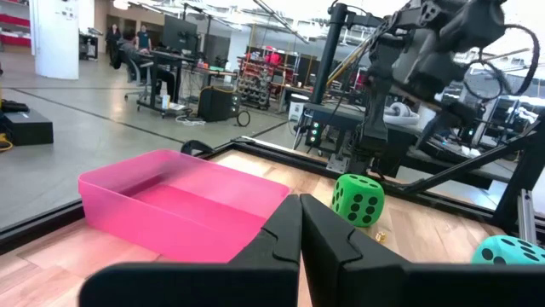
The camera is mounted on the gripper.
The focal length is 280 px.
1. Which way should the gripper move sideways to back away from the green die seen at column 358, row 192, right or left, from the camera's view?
left
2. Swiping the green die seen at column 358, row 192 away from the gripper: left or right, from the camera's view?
right
